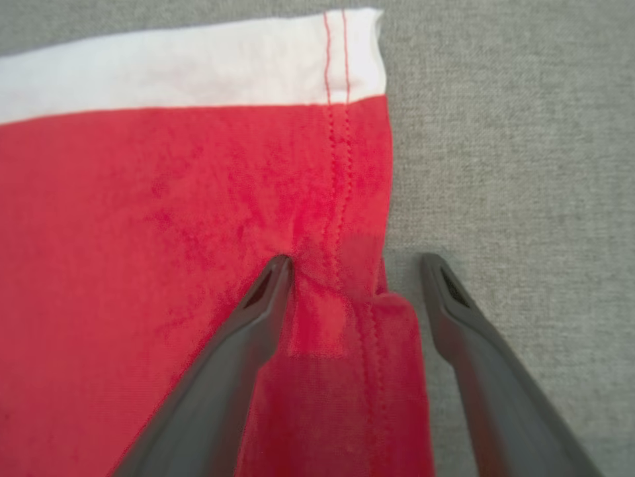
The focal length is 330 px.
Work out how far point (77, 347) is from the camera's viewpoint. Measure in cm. 10.7 cm
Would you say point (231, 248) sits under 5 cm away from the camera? nope
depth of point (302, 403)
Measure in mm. 95 mm
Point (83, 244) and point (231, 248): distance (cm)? 5.1 cm
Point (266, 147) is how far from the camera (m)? 0.105 m
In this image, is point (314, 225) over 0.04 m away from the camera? yep
